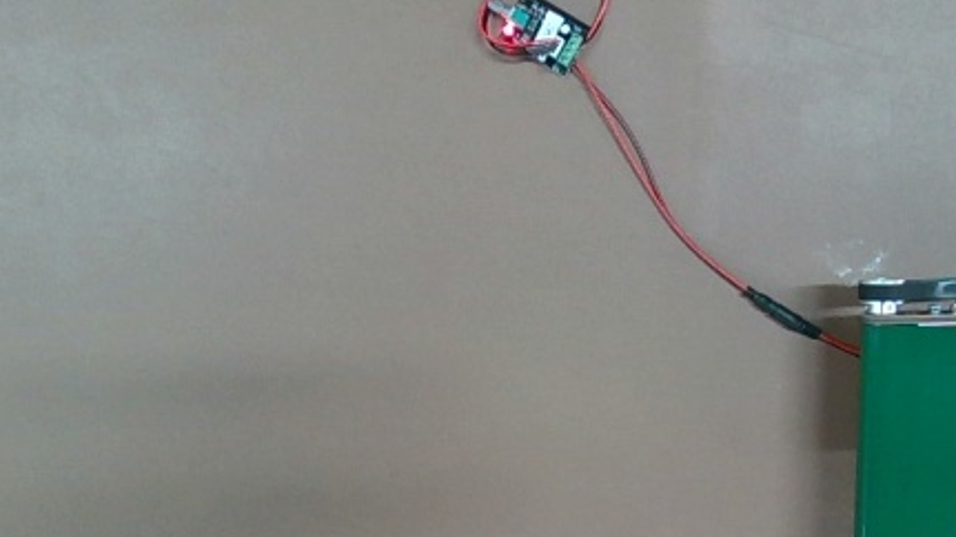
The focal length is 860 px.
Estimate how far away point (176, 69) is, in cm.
56.7
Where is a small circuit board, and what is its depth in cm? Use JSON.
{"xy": [540, 23], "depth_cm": 55.1}
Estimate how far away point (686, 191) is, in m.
0.580
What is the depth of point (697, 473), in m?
0.615
